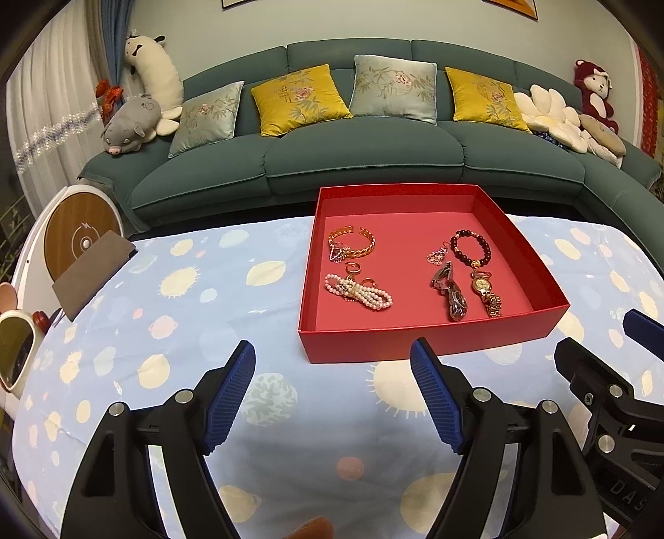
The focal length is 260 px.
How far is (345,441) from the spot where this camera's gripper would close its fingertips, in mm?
89

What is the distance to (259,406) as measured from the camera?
0.607ft

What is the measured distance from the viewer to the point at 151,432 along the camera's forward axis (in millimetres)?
56

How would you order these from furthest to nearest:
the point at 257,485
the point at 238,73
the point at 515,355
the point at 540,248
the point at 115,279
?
the point at 238,73 > the point at 115,279 > the point at 540,248 > the point at 515,355 > the point at 257,485

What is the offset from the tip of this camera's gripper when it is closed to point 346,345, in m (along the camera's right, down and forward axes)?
(0.010, 0.014, 0.056)

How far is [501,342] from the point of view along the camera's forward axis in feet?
0.620

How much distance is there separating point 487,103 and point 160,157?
1.685m

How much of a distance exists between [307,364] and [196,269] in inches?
8.84

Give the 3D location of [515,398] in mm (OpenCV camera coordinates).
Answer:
(151, 99, 157)

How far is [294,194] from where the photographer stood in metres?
0.890

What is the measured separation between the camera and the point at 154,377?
204 millimetres

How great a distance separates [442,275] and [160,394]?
31.6cm

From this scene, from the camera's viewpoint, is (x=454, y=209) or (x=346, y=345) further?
(x=454, y=209)

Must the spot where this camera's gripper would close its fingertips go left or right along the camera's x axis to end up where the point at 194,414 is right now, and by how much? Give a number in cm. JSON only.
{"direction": "left", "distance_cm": 4.4}

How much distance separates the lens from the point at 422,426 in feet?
0.522

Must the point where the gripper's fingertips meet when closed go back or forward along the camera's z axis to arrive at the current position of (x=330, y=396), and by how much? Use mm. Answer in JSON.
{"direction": "forward", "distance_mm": 57}

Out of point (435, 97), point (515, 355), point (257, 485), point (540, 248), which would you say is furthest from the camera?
point (435, 97)

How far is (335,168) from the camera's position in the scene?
2.595 ft

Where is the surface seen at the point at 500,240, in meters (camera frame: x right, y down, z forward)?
(0.218, -0.050, 0.282)

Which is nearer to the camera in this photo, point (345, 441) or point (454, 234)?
point (345, 441)

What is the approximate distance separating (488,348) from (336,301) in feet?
0.509

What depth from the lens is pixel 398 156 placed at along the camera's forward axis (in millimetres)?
762

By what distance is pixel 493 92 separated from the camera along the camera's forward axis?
2.776ft

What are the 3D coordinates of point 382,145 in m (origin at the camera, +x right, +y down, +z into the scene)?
(0.162, -0.447, 0.771)

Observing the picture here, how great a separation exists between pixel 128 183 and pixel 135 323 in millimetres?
1062

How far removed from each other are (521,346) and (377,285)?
163mm

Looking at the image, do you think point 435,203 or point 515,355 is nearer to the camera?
point 515,355
